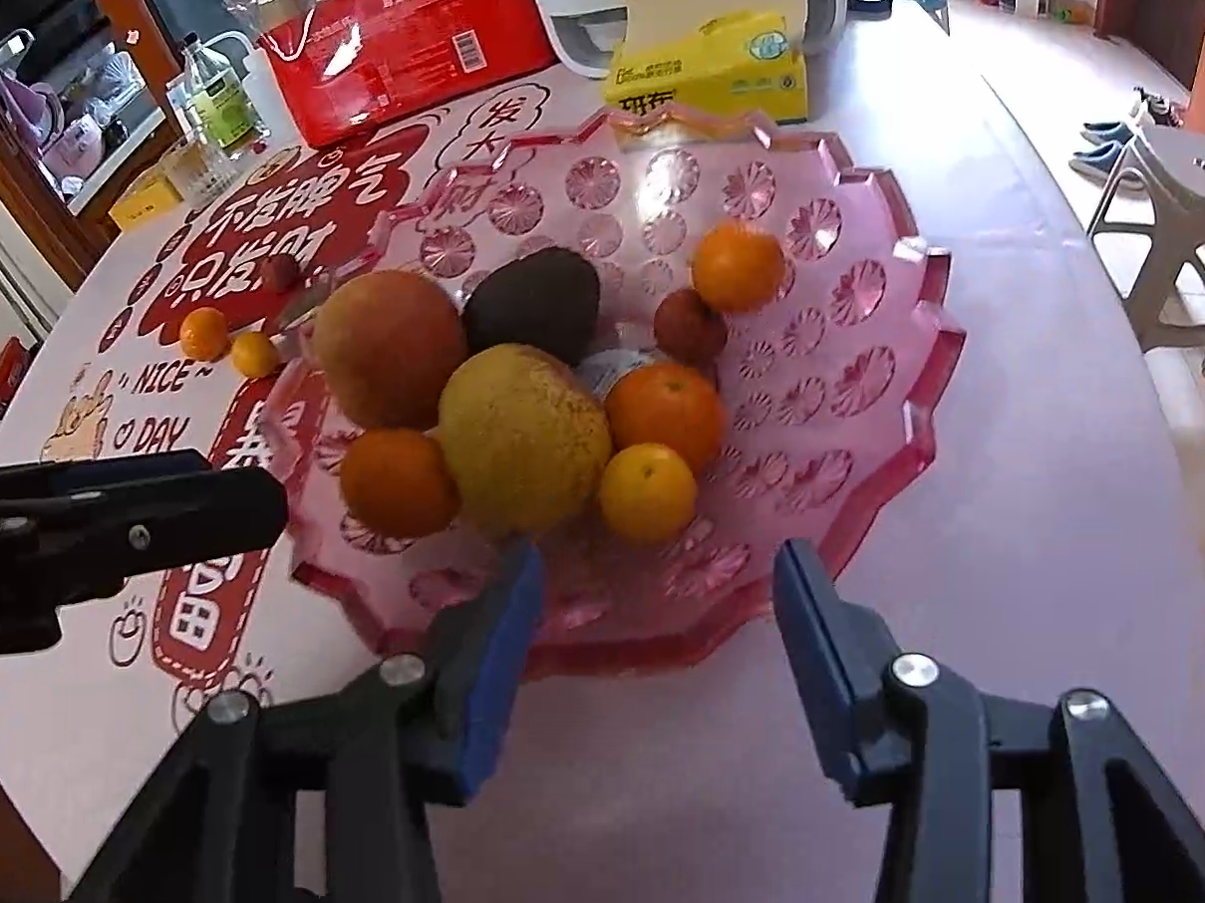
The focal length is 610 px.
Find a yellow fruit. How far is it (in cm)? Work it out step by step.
Location: (645, 488)
Endpoints: (598, 493), (697, 493)
Span in pixels = 697 - 598 = 99 px
Actual span: about 3.2 cm
Distance from the camera = focal length * actual span / span in pixels = 610 * 3.2 / 99 = 19.7 cm
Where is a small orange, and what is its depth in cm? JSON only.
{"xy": [396, 483], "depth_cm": 18.7}
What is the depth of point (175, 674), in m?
0.23
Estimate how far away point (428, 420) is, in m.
0.22
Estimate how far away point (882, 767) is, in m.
0.06
